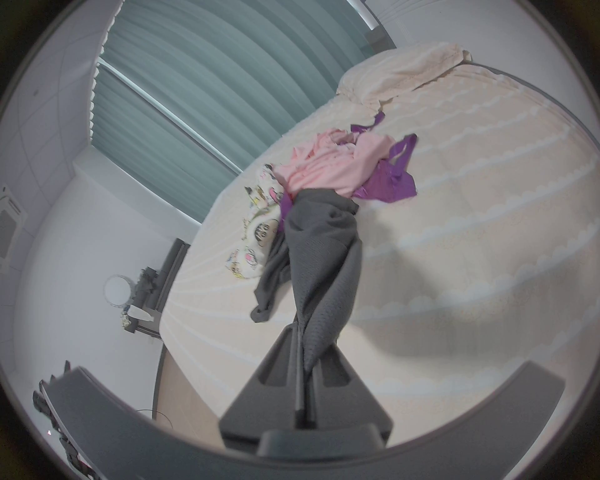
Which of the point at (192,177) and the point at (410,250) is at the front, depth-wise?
point at (410,250)
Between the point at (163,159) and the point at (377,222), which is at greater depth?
point at (163,159)
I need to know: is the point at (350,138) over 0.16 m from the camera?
yes
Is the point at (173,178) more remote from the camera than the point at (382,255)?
yes
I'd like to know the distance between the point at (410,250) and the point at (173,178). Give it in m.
2.741
